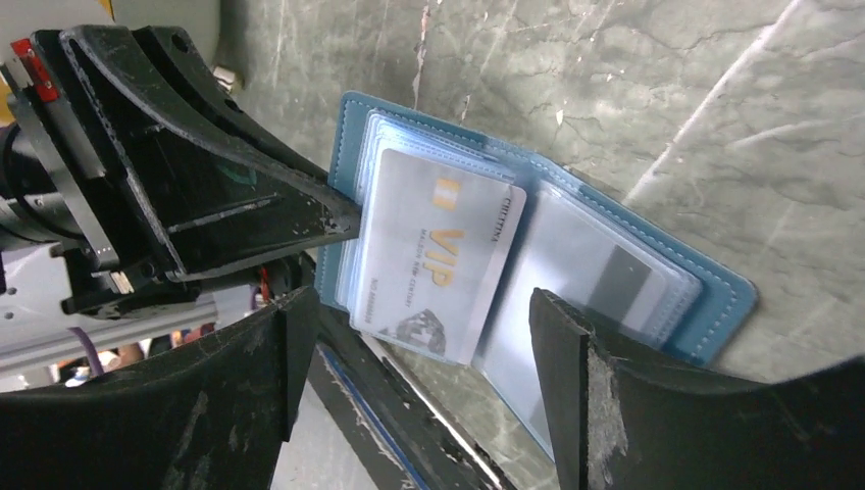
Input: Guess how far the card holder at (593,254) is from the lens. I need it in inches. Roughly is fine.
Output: 5 inches
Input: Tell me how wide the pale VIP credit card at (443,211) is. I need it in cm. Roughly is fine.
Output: 6 centimeters
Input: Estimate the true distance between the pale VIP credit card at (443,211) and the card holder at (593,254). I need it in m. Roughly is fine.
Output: 0.05 meters
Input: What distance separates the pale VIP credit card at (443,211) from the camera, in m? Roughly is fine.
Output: 0.16 meters
